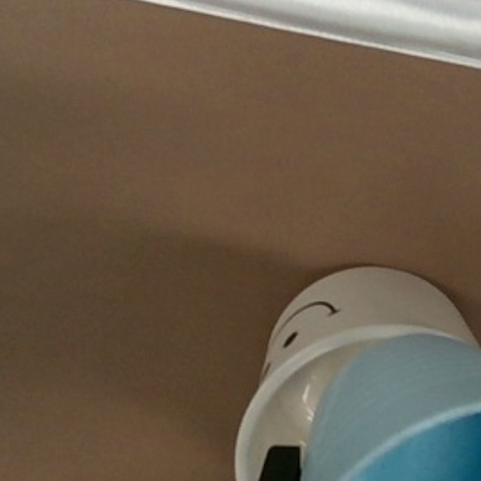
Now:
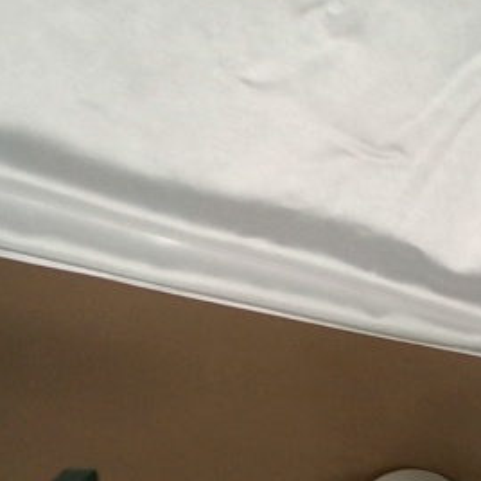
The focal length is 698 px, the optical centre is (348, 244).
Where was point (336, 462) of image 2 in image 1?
[243, 253]
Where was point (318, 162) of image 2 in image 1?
out of view
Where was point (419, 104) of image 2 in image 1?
out of view
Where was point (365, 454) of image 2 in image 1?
[291, 241]
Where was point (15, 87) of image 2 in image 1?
out of view
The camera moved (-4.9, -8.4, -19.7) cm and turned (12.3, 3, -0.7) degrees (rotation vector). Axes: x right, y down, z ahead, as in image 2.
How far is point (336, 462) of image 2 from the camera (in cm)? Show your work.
Match in image 1: (243, 253)
Lens distortion: small
With the camera's turn undone = (243, 253) rotated by (-12.3, -3, 0.7) degrees = (201, 405)
Shift in x = 201 - 336 = -135 px
Pixels from centre = 201 - 348 = -147 px
Depth = (focal length * move right - pixels from centre * move ahead) / shift = (698 * (-4.9) - (-147) * (-19.7)) / (-135) = (-3420.2 - 2895.9) / (-135) = -6316.1 / (-135) = 46.8 cm
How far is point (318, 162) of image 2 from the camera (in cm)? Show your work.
Match in image 1: out of view, so can't triangulate
Depth by eye: about 46.2 cm
